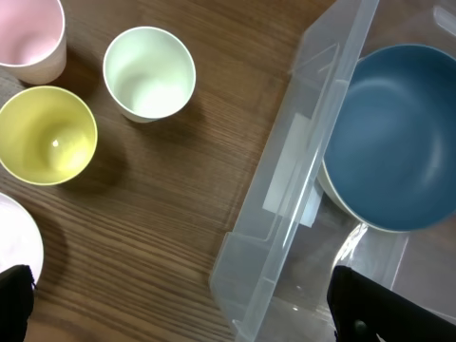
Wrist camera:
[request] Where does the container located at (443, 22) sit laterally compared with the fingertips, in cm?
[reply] right: 26.9 cm
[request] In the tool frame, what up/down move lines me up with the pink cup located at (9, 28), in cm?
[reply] up: 6.6 cm
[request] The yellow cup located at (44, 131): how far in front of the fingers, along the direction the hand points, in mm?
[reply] 223 mm
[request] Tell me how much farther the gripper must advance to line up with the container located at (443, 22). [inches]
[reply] 11.1 in
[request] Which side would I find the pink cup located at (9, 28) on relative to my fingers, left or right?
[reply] left
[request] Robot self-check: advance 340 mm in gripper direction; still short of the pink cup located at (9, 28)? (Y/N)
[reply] N
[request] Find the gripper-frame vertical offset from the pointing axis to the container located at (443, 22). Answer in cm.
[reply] up: 7.2 cm
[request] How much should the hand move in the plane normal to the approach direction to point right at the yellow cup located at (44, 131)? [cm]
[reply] left: 13.9 cm, down: 2.7 cm
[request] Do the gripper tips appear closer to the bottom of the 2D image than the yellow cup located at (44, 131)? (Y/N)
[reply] Y
